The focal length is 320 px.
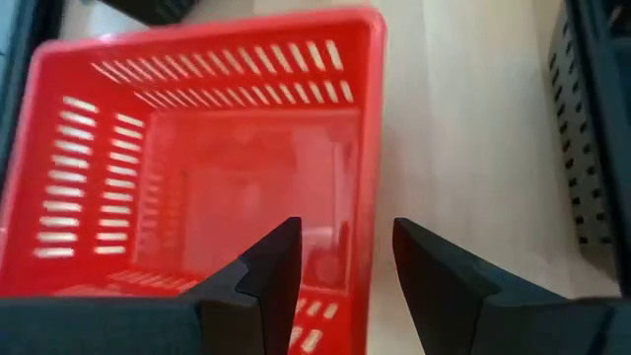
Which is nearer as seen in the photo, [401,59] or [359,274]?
[359,274]

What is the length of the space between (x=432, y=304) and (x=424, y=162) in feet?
0.24

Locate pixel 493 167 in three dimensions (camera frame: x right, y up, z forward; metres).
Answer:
(0.071, 0.005, 0.129)

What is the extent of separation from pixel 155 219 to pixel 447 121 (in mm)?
159

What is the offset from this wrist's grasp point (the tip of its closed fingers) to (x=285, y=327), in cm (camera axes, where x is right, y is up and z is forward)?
(-1.9, -1.9, -2.7)

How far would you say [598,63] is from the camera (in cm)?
7.7

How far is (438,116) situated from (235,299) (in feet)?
0.38

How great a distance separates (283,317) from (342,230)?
2.63 inches

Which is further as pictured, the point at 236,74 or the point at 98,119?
the point at 98,119

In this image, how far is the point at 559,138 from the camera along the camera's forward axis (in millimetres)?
124

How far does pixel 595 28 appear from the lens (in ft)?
0.26

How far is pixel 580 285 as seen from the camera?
0.11 m

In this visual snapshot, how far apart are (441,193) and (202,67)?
4.54 inches

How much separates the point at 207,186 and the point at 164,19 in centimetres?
10.9

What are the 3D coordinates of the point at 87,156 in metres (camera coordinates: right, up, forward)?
(-0.117, 0.012, 0.160)

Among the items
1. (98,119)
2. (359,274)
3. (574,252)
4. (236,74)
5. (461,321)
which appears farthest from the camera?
(98,119)

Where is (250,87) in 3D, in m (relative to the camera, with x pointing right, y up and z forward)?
(-0.031, 0.043, 0.148)

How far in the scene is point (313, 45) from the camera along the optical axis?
11.5cm

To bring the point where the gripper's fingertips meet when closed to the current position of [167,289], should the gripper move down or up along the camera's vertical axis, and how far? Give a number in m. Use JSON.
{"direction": "down", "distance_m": 0.034}

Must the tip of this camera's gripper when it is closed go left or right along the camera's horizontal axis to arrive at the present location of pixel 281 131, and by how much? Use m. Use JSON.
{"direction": "left", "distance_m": 0.029}

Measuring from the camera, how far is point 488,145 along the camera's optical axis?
131 mm

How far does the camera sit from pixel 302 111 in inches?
6.24

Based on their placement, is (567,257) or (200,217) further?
(200,217)

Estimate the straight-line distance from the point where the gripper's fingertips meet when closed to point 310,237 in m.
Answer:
0.04

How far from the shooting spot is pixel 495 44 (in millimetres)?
137

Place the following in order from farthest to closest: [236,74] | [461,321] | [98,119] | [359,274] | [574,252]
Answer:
[98,119] > [236,74] > [574,252] > [359,274] > [461,321]

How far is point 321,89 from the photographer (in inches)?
5.53
